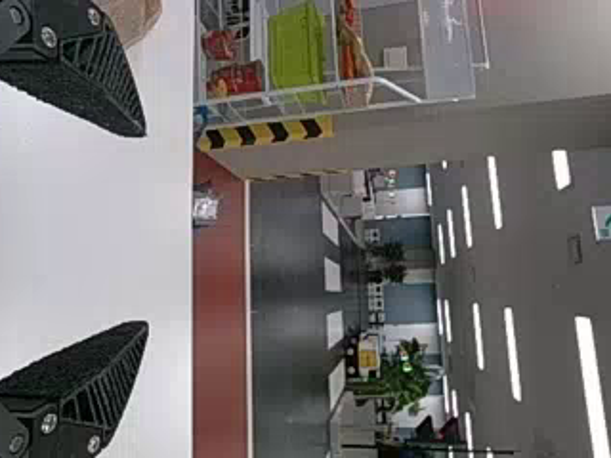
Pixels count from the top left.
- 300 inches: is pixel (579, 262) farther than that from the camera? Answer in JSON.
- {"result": false}
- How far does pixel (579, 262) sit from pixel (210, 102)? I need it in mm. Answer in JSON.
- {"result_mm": 3530}
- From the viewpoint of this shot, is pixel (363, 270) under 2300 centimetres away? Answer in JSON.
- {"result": true}
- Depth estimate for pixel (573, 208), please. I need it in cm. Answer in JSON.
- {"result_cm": 367.4}
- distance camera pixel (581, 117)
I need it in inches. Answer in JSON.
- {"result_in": 86.9}
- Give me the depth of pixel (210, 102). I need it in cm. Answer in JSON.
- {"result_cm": 161.9}
